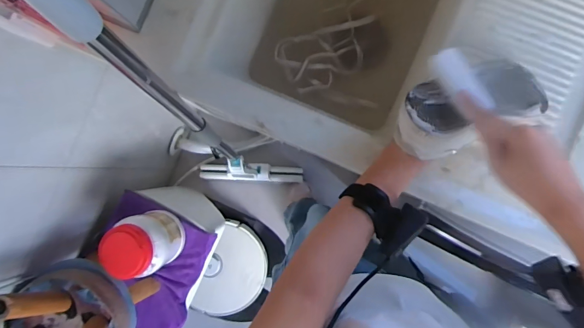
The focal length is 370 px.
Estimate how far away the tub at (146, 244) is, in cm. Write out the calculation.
Endpoints: (98, 244), (184, 244)
Physical size ≈ 20.9 cm
Apparent size = 184 - 98 = 86 px
Depth = focal length · physical size / apparent size = 370 · 20.9 / 86 = 89.9 cm
